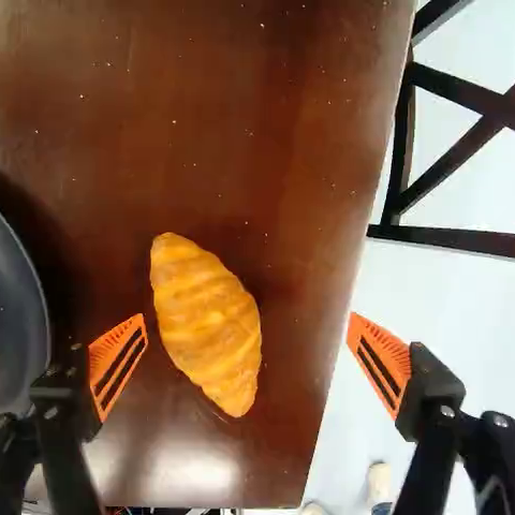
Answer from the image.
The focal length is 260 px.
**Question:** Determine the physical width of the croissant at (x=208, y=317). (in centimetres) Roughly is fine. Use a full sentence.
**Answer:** Edge to edge, the croissant at (x=208, y=317) spans 7 centimetres.

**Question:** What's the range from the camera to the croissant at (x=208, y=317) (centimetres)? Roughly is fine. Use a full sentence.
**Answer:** The distance from the camera to the croissant at (x=208, y=317) is 16 centimetres.

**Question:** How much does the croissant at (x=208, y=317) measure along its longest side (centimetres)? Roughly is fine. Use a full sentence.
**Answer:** The overall length of the croissant at (x=208, y=317) works out to 13 centimetres.

